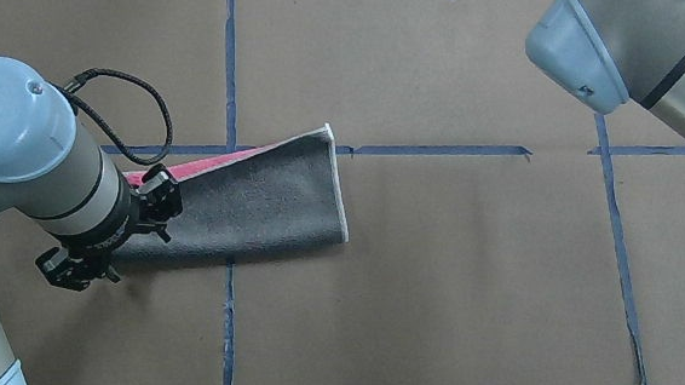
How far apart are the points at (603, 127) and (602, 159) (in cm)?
3.8
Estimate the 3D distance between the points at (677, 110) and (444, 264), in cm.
36.2
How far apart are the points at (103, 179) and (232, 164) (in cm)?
27.3
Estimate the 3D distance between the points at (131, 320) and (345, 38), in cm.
39.6
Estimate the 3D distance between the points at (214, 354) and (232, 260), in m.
0.10
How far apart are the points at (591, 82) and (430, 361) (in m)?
0.37
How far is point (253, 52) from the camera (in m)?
0.94
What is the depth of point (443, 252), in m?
0.86
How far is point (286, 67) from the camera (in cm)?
93.7
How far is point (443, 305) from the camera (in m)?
0.84
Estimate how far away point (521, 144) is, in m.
0.90
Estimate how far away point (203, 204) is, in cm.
86.4
